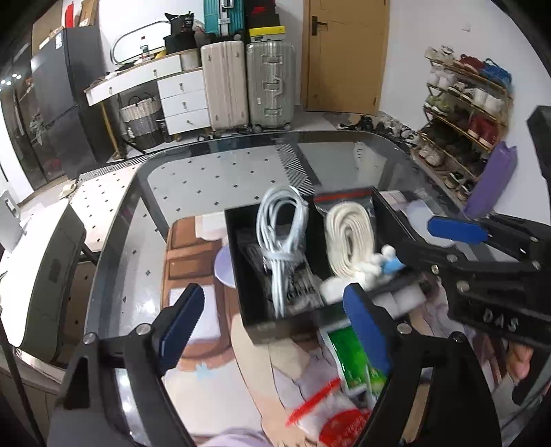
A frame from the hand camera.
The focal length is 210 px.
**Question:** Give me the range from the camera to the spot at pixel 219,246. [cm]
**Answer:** 26.4

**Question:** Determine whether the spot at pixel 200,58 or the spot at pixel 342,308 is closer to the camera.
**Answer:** spot at pixel 342,308

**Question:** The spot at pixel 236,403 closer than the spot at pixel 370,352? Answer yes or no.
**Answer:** no

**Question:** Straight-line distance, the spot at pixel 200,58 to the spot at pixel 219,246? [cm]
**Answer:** 152.9

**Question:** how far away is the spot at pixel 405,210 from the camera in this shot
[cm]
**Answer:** 30.9

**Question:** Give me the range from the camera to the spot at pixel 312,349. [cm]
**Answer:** 17.8

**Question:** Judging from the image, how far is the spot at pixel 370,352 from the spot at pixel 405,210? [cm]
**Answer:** 31.3

